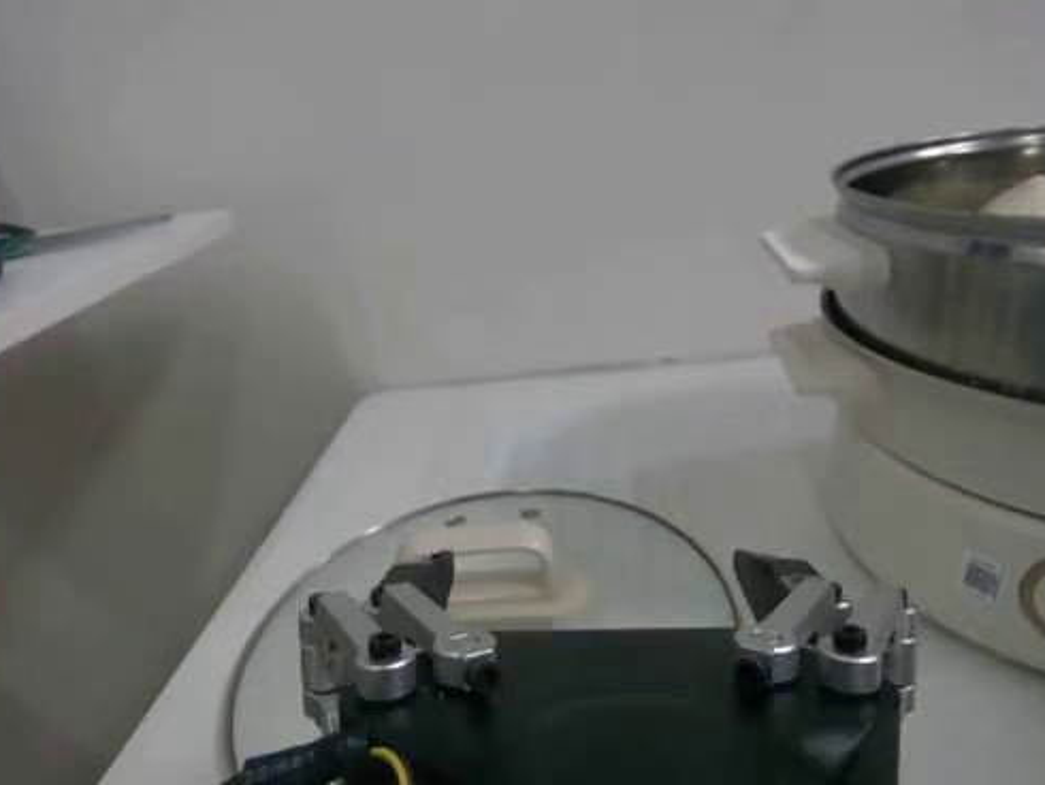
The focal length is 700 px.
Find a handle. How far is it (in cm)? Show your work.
Location: (824, 254)
Endpoints: (779, 263), (880, 247)
Apparent size = sqrt((880 - 779)^2 + (263 - 247)^2) = 102 px
Physical size: about 4.6 cm
Depth = focal length * physical size / apparent size = 700 * 4.6 / 102 = 31.6 cm
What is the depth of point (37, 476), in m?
0.810
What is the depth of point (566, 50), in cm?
59.5
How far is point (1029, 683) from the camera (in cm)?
33.1
